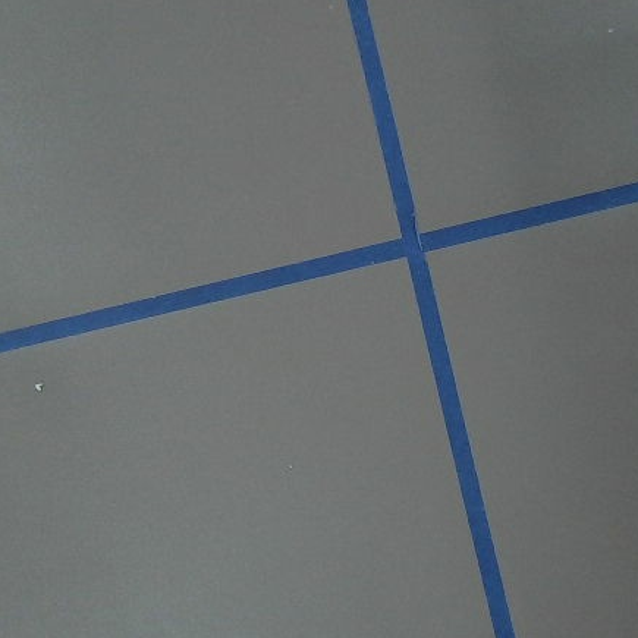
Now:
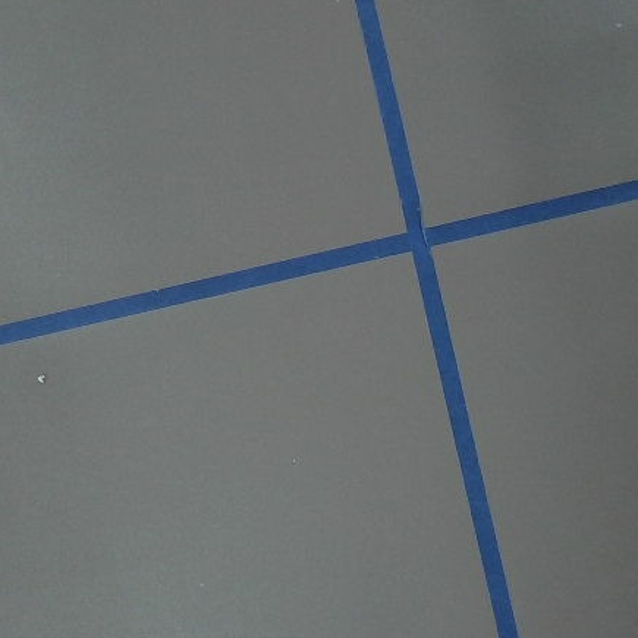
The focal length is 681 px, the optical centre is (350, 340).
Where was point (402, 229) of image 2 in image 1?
[397, 235]
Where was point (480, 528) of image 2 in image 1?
[477, 533]
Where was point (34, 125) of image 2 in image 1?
[30, 134]
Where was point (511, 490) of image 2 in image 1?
[507, 494]
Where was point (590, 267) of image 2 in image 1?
[584, 272]
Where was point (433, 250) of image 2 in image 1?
[428, 255]
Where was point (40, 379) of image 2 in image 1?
[37, 387]
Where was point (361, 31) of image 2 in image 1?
[355, 38]
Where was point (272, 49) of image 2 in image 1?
[266, 56]
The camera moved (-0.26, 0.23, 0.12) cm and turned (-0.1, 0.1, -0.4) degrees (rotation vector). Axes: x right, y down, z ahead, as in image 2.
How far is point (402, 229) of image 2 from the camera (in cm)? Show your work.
Same point in image 1: (397, 235)
Lens distortion: small
Without the rotation = (397, 235) rotated by (0.1, -0.1, 0.4) degrees = (397, 234)
Parallax in x = 397 - 402 = -5 px, too small to triangulate
Depth ~ 35.3 cm
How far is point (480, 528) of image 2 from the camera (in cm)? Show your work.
Same point in image 1: (477, 533)
Lens distortion: small
Without the rotation = (477, 533) rotated by (0.1, -0.1, 0.4) degrees = (474, 533)
Parallax in x = 474 - 480 = -6 px, too small to triangulate
Depth ~ 35.5 cm
